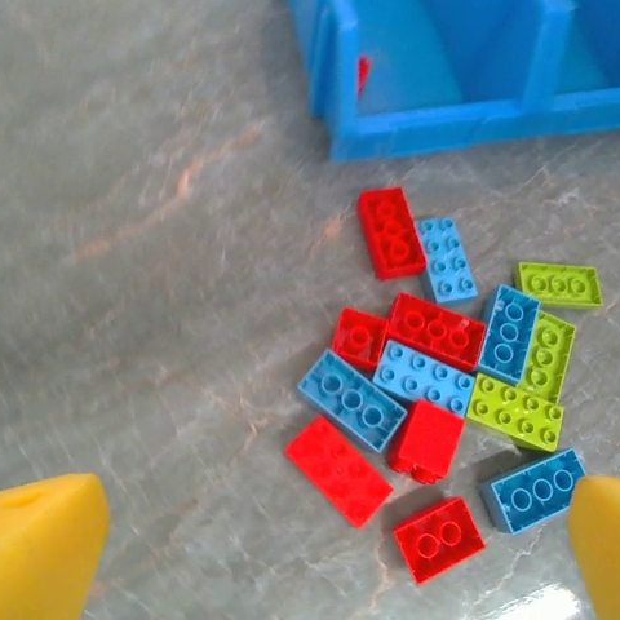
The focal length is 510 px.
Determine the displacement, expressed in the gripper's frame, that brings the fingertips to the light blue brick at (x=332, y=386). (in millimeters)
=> Left by 3 mm, down by 112 mm, forward by 201 mm
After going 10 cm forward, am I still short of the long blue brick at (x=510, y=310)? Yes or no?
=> Yes
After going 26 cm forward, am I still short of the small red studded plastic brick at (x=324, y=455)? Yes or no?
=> No
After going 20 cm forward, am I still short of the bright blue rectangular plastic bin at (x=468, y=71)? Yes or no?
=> Yes
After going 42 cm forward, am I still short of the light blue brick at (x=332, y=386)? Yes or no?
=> No
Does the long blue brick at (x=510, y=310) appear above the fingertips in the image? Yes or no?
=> Yes
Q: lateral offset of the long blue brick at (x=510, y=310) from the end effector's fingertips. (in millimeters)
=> Right by 123 mm
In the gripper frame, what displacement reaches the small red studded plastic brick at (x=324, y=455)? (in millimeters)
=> Left by 7 mm, down by 138 mm, forward by 167 mm
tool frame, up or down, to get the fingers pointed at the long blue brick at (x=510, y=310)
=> Down
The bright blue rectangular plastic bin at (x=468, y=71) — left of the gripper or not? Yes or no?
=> No
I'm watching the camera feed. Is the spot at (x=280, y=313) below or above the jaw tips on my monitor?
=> Above
